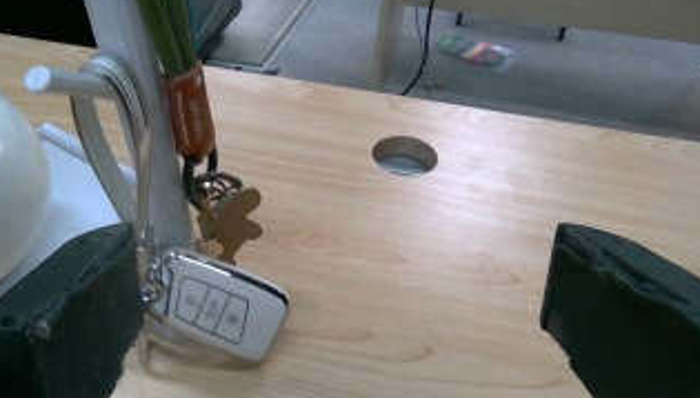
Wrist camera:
measured distance the green strap at column 163, row 25 to the car key fob at column 216, row 316 (cm) = 13.0
point column 583, row 281 depth from viewpoint (cm) = 8.2
closer one (the green strap at column 163, row 25, the car key fob at column 216, row 316) = green strap
point column 576, row 221 depth estimate (cm) = 33.6
point column 412, row 1 depth from viewpoint (cm) = 137.7
farther target (point column 227, row 330, point column 263, row 27) = point column 263, row 27
point column 352, row 221 depth value (cm) = 32.0
point column 672, row 18 depth (cm) = 131.1
